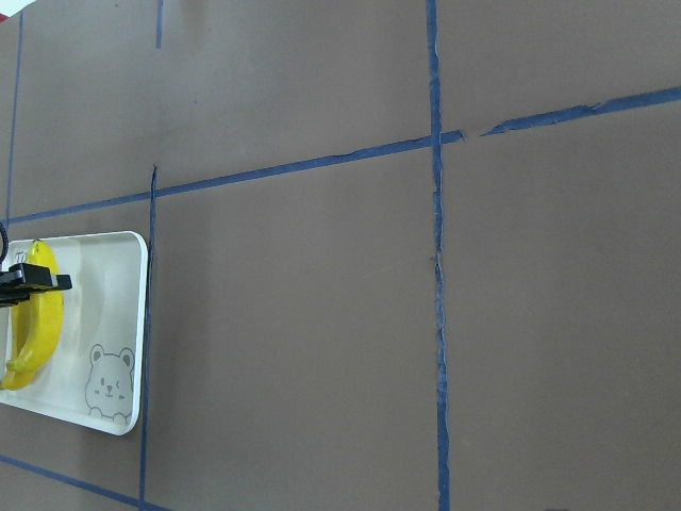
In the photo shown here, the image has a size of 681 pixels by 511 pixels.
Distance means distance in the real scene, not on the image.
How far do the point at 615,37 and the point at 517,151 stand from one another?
0.11 meters

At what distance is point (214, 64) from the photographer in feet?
2.03

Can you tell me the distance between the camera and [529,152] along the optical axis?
1.327 ft

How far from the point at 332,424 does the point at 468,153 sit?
0.29 m

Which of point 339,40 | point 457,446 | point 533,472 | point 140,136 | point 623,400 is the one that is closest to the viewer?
point 623,400

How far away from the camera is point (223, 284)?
576 millimetres

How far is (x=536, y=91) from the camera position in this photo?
0.41 metres

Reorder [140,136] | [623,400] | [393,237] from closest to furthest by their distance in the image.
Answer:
[623,400], [393,237], [140,136]

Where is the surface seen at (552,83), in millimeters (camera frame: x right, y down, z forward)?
(171, -138, 400)

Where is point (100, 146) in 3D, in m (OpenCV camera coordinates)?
(-0.361, -0.161, 0.736)

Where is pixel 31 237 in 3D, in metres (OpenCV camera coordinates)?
(-0.519, -0.027, 0.821)

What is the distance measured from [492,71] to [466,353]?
0.24m

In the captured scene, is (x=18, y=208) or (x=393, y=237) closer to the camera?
(x=393, y=237)

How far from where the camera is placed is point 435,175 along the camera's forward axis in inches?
17.60

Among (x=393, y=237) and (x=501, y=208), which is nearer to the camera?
(x=501, y=208)

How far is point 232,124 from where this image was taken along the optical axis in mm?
592

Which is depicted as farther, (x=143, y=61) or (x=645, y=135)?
(x=143, y=61)

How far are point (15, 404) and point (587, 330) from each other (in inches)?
32.95

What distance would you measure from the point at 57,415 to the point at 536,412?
0.67 meters

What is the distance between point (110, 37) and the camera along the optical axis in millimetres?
748

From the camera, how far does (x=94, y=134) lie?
2.454 feet

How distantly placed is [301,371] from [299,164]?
219 mm

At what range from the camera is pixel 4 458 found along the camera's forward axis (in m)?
0.80
